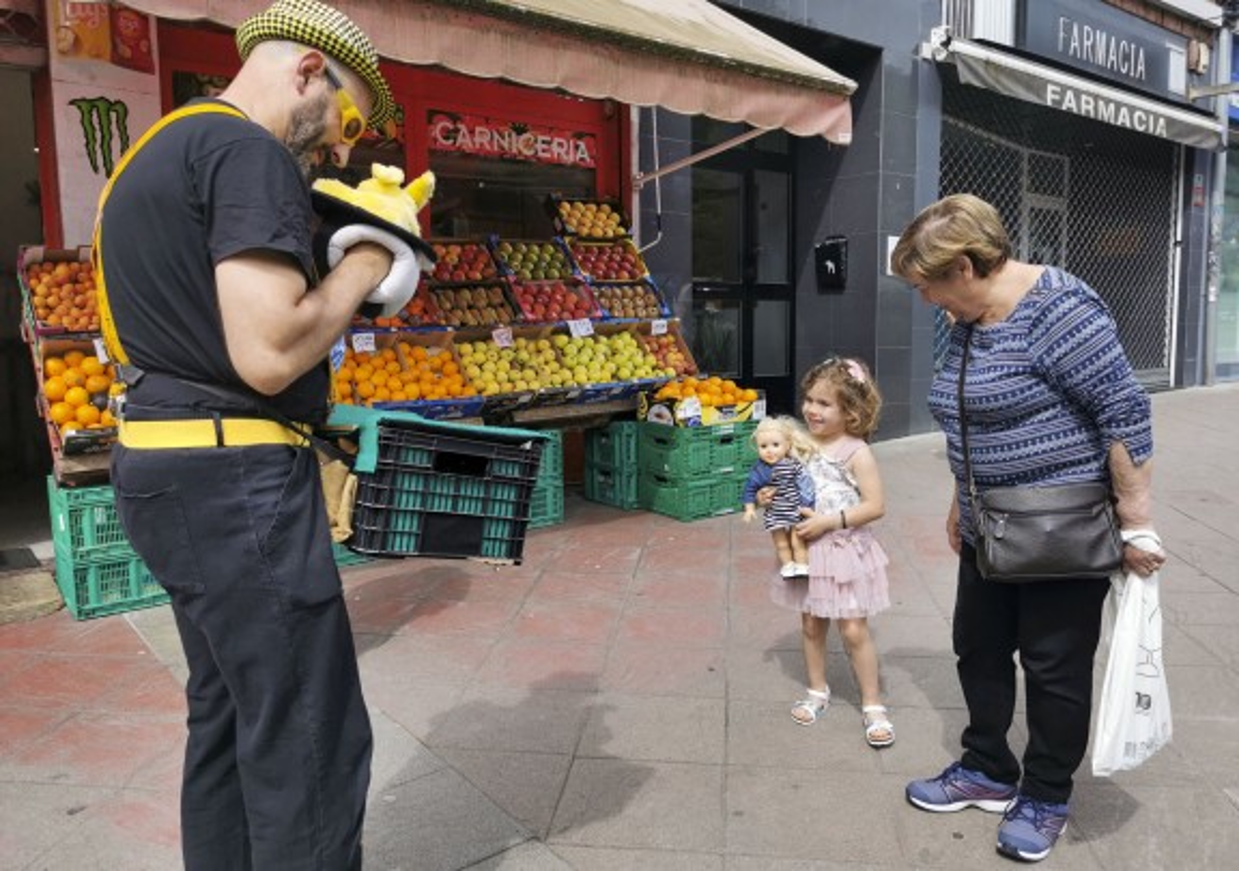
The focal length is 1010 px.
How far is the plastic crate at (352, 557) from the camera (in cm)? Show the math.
Edge pixels: (333, 543), (367, 563)
Physical span: about 22.2 cm
Span in pixels = sqrt((367 - 333)^2 + (563 - 543)^2) = 39 px
Distance from the camera = focal length * physical span / span in pixels = 1010 * 22.2 / 39 = 574.9 cm
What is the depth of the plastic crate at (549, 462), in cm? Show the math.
Edge pixels: (551, 429), (551, 485)
Physical span: about 36.1 cm
Span in pixels = 485 - 429 = 56 px
Distance from the camera = focal length * physical span / span in pixels = 1010 * 36.1 / 56 = 651.1 cm
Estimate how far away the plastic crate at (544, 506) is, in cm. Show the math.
Edge pixels: (539, 477), (539, 528)
Physical span: about 33.0 cm
Span in pixels = 528 - 477 = 51 px
Distance from the camera = focal length * physical span / span in pixels = 1010 * 33.0 / 51 = 653.5 cm
